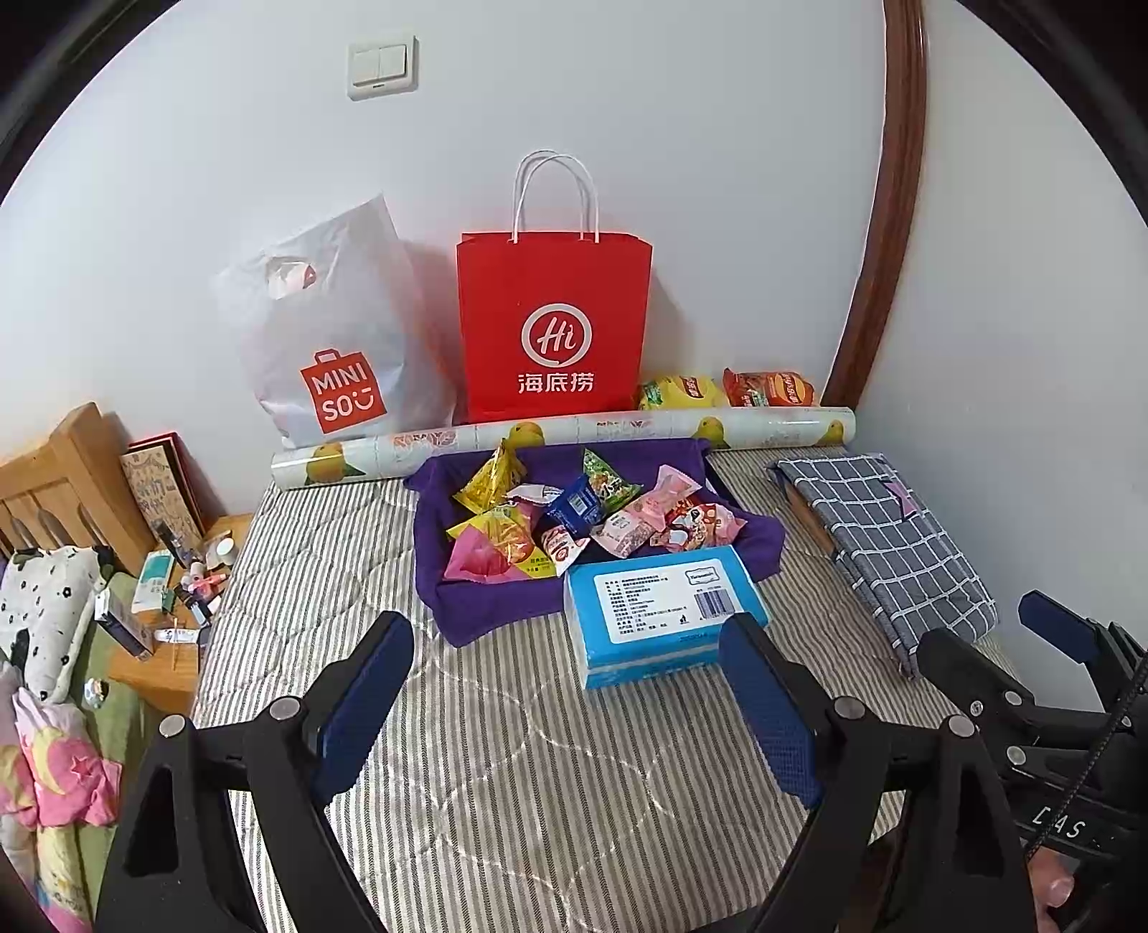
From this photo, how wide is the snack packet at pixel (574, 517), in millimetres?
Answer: Approximately 47 mm
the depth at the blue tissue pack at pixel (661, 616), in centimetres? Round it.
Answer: Approximately 32 cm
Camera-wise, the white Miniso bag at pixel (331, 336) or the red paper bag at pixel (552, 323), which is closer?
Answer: The white Miniso bag
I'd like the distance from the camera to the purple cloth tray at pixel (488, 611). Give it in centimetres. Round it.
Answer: Approximately 36 cm
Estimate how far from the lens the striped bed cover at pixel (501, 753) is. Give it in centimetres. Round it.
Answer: Approximately 28 cm
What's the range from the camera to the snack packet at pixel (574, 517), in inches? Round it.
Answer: Approximately 16 in
